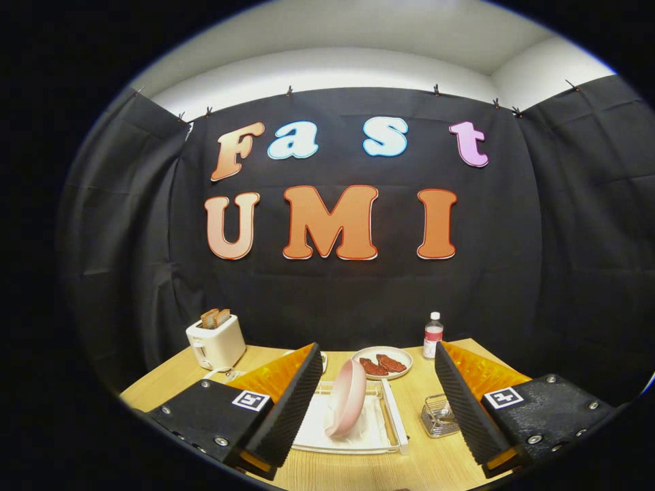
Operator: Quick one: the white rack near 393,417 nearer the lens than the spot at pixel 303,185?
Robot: yes
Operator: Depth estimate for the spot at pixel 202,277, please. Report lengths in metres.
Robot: 0.892 metres
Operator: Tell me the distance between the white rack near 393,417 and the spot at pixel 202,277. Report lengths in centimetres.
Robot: 94.3 centimetres
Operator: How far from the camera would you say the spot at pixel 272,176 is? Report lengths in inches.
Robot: 32.6 inches
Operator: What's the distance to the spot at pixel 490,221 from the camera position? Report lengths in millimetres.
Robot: 711 millimetres
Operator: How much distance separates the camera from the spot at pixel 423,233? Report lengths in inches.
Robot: 29.6 inches
